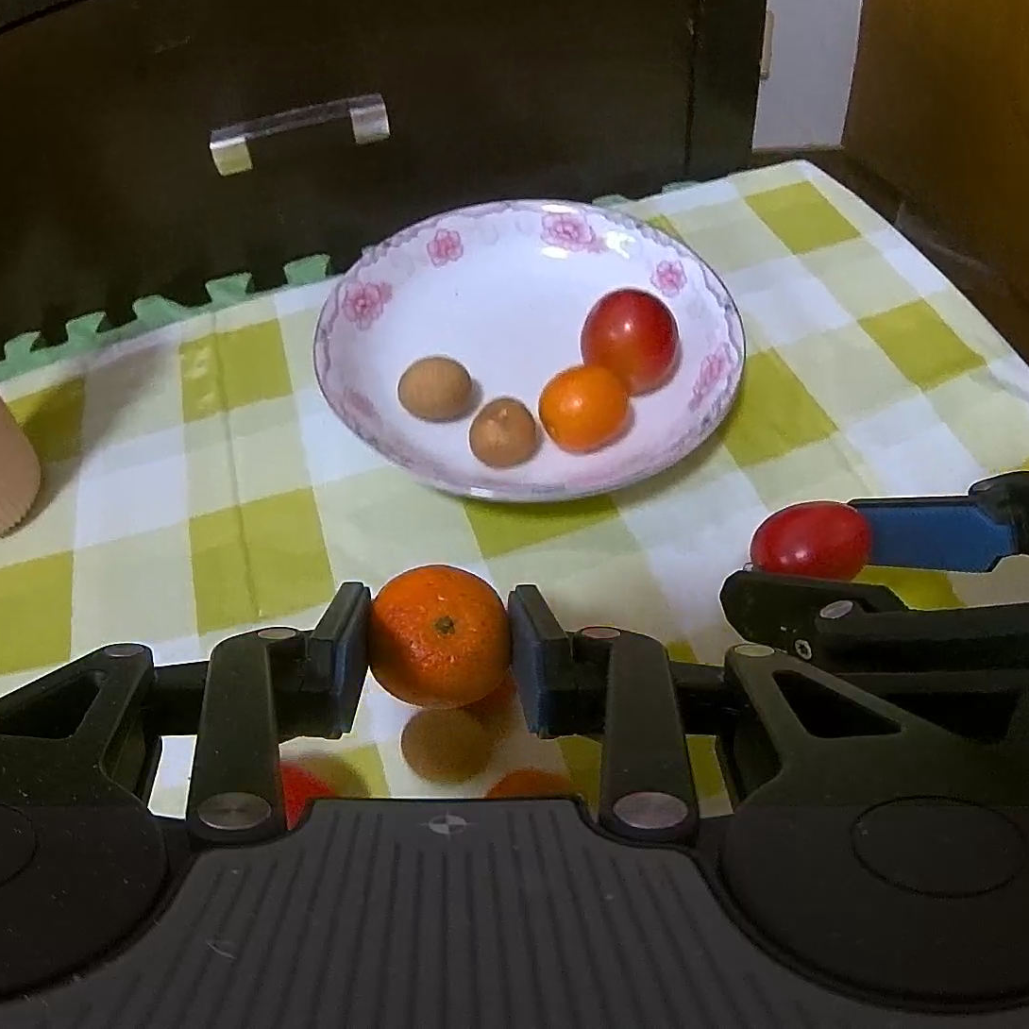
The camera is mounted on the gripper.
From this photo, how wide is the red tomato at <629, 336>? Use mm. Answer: 41 mm
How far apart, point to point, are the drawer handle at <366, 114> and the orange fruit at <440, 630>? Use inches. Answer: 10.8 in
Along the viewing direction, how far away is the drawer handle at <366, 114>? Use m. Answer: 0.323 m
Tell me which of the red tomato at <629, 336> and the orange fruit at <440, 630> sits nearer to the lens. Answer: the orange fruit
